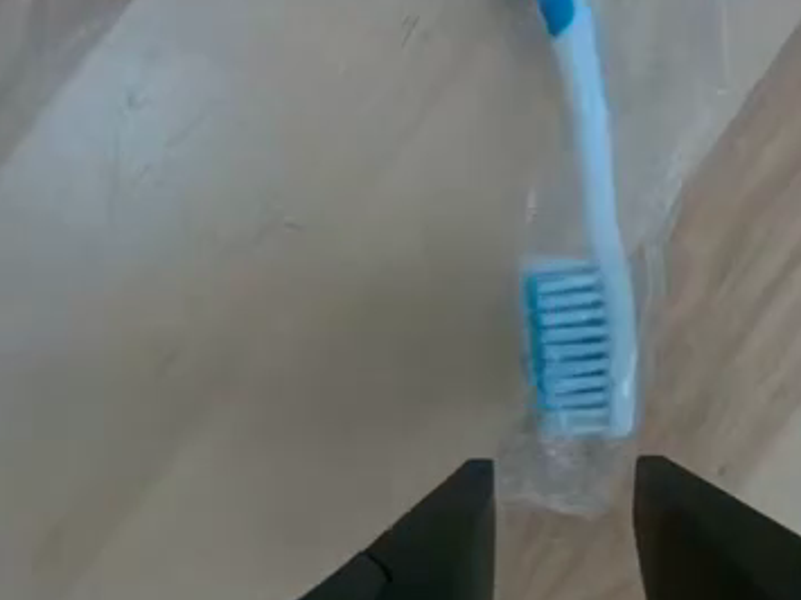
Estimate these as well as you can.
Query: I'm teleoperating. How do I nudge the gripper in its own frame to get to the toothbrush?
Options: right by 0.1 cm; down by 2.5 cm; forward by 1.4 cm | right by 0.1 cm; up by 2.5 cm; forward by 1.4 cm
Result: right by 0.1 cm; up by 2.5 cm; forward by 1.4 cm
